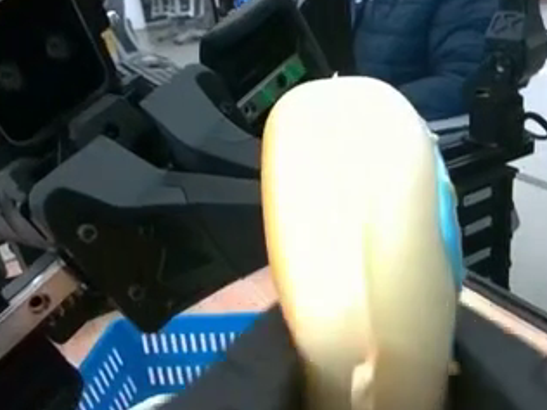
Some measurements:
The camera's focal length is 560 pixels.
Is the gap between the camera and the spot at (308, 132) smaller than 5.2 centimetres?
no
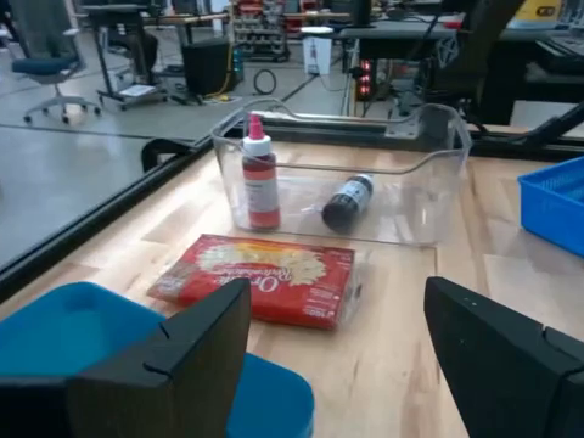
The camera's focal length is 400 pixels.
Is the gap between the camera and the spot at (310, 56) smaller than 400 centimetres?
no
